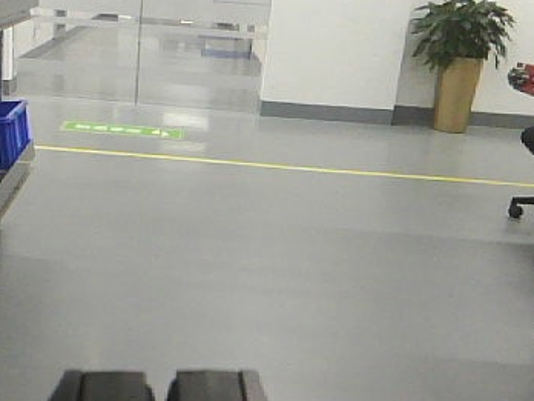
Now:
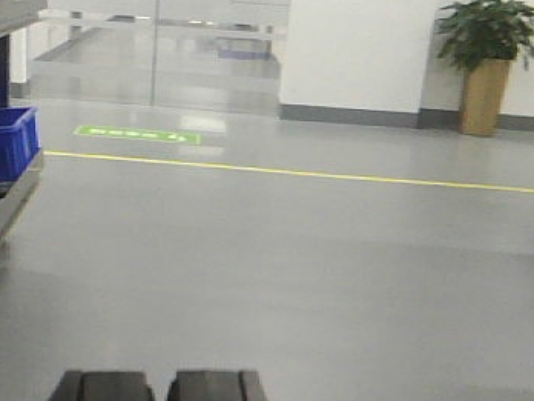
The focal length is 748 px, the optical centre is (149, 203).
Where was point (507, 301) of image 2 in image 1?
[471, 284]
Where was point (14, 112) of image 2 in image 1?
[6, 105]
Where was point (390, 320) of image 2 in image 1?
[362, 300]
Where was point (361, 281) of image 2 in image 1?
[336, 266]
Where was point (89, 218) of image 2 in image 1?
[77, 208]
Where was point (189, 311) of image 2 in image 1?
[174, 292]
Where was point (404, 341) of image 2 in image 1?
[374, 319]
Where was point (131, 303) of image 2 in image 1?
[118, 285]
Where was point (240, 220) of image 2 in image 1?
[221, 210]
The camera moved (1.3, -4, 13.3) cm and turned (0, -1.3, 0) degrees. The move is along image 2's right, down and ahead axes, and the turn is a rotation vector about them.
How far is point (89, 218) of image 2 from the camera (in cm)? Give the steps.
Match in image 1: (77, 208)
Lens distortion: small
With the camera's turn undone = (77, 208) rotated by (0, 1.3, 0) degrees = (94, 208)
Disparity in y = 208 - 218 = -10 px
Pixels from centre = 208 - 203 = 5 px
Depth = (focal length * move down - pixels from centre * move ahead) / disparity = (748 * (-4) - 5 * 13.3) / (-10) = (-2992 - 66.5) / (-10) = -3058.5 / (-10) = 305.9 cm
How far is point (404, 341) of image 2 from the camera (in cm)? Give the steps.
Match in image 1: (374, 319)
Lens distortion: small
With the camera's turn undone = (374, 319) rotated by (0, 1.3, 0) degrees = (393, 320)
Disparity in y = 320 - 341 = -21 px
Pixels from centre = 320 - 203 = 117 px
Depth = (focal length * move down - pixels from centre * move ahead) / disparity = (748 * (-4) - 117 * 13.3) / (-21) = (-2992 - 1556.1) / (-21) = -4548.1 / (-21) = 216.6 cm
